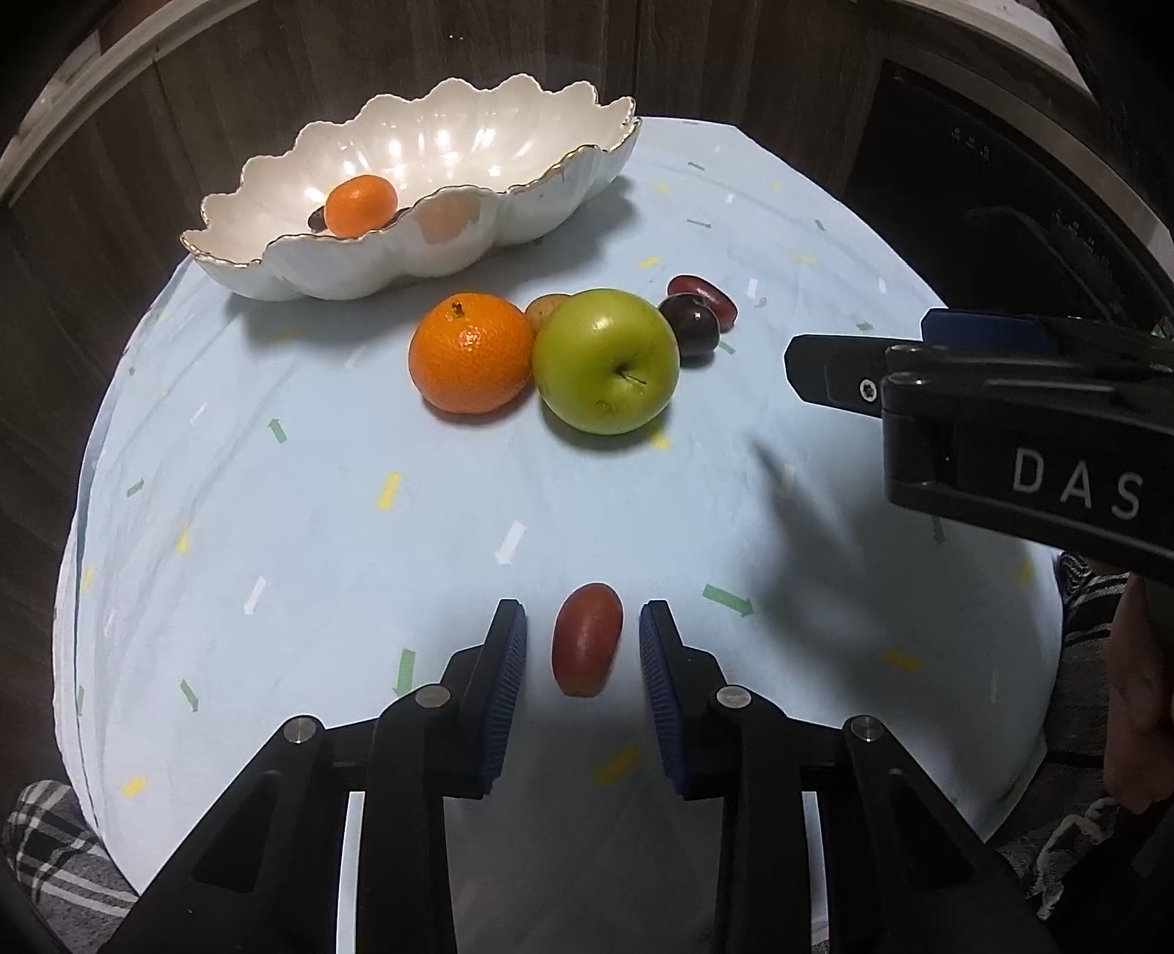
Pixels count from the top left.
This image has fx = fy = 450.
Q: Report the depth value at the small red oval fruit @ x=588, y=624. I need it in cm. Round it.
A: 11 centimeters
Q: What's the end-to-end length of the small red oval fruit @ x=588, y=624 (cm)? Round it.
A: 3 centimeters
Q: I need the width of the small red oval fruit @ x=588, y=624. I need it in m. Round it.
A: 0.02 meters
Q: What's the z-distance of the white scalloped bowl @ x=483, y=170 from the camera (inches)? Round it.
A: 10 inches
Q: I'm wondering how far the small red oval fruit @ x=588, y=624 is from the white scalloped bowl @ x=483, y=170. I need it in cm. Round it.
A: 32 centimeters
